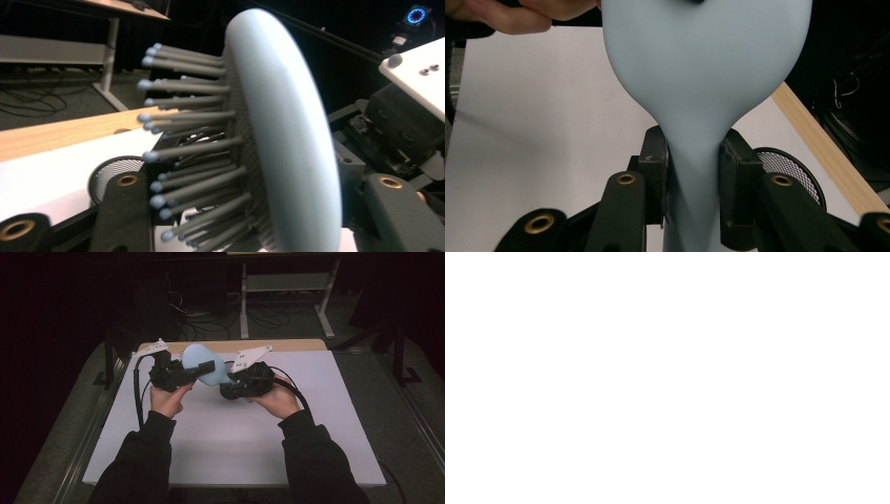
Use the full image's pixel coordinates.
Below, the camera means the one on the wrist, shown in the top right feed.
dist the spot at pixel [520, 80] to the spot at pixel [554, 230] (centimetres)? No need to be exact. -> 36
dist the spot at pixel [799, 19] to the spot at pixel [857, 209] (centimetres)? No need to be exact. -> 42
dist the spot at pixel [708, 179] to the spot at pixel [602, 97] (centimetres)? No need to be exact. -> 30
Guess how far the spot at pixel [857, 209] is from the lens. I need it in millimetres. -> 360
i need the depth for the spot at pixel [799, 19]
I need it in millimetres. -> 69
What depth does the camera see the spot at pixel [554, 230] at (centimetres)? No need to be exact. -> 5
